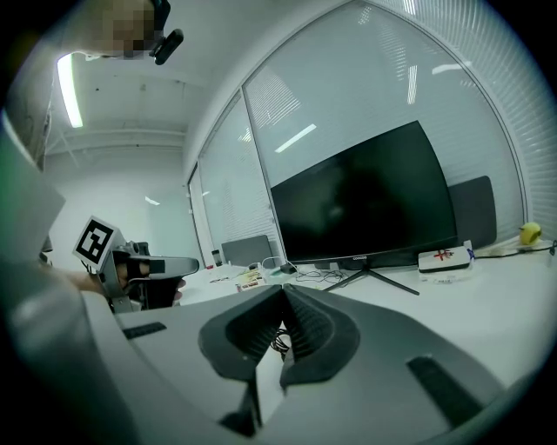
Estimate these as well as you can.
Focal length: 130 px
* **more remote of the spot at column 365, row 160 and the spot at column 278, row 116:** spot at column 278, row 116
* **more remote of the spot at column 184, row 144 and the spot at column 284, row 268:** spot at column 184, row 144
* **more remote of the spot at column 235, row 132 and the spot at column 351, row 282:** spot at column 235, row 132
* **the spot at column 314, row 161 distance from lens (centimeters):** 61.6
